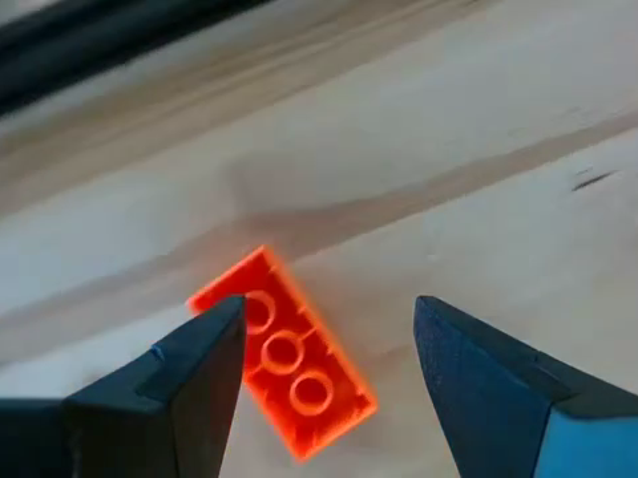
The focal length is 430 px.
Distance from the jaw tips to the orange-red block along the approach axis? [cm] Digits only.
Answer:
2.3
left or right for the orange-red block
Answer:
left
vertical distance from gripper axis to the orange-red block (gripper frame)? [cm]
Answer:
down by 2.8
